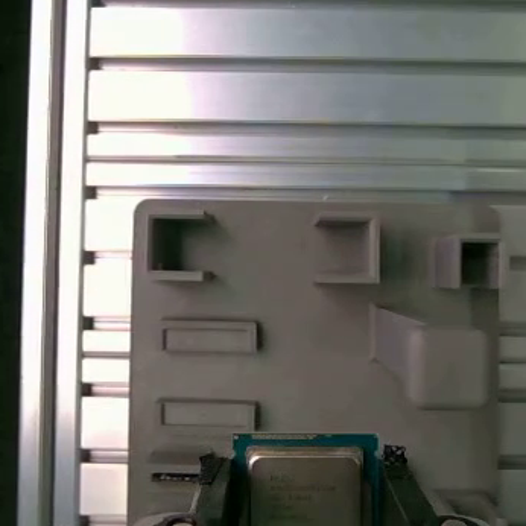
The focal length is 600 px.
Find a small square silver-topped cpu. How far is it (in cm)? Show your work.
Position in the image: (306, 488)
Opposite edges: (250, 510), (362, 510)
Apparent size = 362 − 250 = 112 px
Physical size ≈ 2.8 cm
Distance from the camera = focal length × physical size / apparent size = 600 × 2.8 / 112 = 15.0 cm
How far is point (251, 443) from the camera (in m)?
0.154
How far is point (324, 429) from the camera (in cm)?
35.4
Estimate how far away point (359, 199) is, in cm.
36.6
